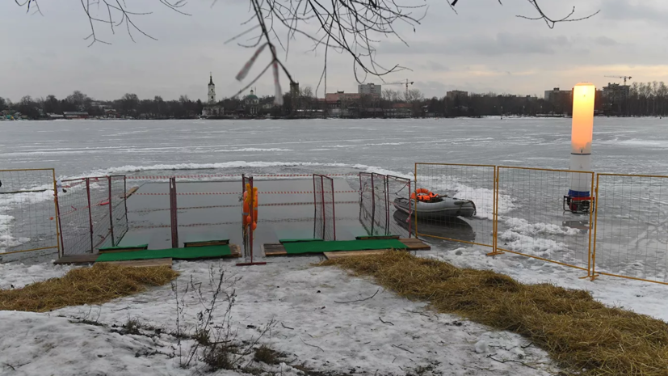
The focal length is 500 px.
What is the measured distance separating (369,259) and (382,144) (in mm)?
37692

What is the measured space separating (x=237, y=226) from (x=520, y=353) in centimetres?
875

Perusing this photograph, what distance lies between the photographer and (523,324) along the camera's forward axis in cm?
488

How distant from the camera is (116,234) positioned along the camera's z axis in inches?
443

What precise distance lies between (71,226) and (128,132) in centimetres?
6465

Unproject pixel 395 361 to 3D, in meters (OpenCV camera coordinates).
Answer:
(0.52, 1.46, 4.16)

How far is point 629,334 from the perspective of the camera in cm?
452

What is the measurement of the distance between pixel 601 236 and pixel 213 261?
8.43 m

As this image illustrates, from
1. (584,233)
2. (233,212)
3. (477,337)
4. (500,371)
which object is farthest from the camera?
(233,212)

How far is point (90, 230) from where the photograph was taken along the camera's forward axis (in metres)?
10.8

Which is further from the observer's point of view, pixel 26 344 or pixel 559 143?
pixel 559 143

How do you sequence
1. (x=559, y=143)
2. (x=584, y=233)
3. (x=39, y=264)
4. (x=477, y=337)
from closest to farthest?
1. (x=477, y=337)
2. (x=39, y=264)
3. (x=584, y=233)
4. (x=559, y=143)

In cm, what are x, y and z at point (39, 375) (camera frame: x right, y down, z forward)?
(-184, 117, 311)

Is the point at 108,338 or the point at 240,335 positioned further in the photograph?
the point at 240,335

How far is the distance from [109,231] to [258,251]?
442 centimetres

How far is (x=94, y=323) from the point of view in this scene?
4.18 meters

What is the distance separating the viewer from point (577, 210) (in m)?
13.2

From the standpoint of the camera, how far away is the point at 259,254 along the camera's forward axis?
9.06 meters

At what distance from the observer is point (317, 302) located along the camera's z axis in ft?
19.1

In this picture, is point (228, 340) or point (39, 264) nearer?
point (228, 340)

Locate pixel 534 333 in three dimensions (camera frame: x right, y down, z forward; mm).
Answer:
(1892, 1374, 4680)

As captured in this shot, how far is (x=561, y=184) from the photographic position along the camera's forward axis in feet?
61.3

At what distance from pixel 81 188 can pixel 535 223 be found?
51.5 feet
